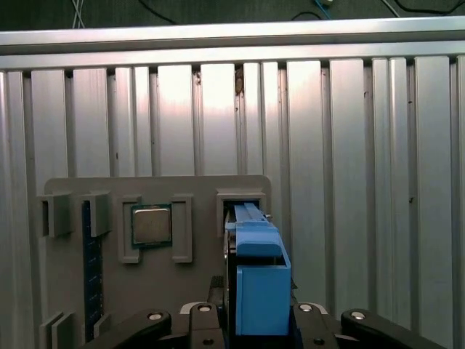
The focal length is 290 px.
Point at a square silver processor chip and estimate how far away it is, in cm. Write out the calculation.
Location: (150, 219)
Edges: (133, 225), (170, 225)
Apparent size = 170 - 133 = 37 px
Real size ~ 3.2 cm
Depth = focal length * real size / apparent size = 290 * 3.2 / 37 = 25.1 cm
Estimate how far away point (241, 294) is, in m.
0.110
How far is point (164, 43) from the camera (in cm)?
27.0
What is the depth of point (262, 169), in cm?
26.9
